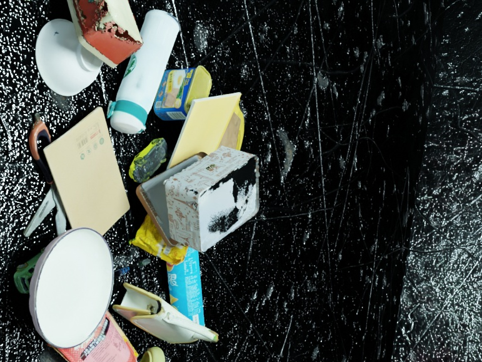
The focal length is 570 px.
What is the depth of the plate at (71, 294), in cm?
90.4
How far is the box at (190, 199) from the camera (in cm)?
106.3
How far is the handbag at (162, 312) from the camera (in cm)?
106.7
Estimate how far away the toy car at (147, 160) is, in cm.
107.9
